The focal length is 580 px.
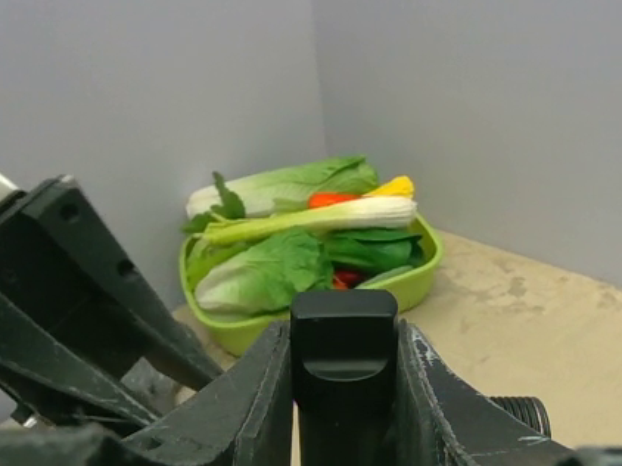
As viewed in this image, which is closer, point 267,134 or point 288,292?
point 288,292

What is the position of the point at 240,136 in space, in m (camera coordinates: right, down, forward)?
(-0.111, -0.154, 0.950)

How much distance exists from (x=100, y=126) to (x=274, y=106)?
0.300 metres

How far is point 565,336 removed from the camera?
722mm

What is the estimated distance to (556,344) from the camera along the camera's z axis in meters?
0.712

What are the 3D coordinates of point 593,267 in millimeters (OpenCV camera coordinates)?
(408, 50, 809)

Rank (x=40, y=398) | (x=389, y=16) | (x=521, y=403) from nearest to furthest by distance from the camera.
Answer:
(x=521, y=403), (x=40, y=398), (x=389, y=16)

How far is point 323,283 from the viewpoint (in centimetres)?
71.6

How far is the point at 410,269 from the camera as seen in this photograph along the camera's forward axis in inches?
30.21

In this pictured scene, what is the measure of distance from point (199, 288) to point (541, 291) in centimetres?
47.5

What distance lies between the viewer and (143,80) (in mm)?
807

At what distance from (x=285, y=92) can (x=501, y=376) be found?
57.9cm

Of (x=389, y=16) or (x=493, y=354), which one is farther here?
(x=389, y=16)

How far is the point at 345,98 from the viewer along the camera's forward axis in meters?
1.009

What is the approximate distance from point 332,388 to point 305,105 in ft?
3.076

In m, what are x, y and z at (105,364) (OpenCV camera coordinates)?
(-0.095, 0.062, 0.273)

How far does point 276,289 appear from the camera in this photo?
0.691 m

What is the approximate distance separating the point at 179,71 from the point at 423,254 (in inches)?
16.89

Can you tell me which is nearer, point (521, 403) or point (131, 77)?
point (521, 403)

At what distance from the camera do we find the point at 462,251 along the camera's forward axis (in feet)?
3.016

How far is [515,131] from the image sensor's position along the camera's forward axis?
80.9cm

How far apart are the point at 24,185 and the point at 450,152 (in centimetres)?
59.7

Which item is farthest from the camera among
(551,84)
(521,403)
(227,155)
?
(227,155)
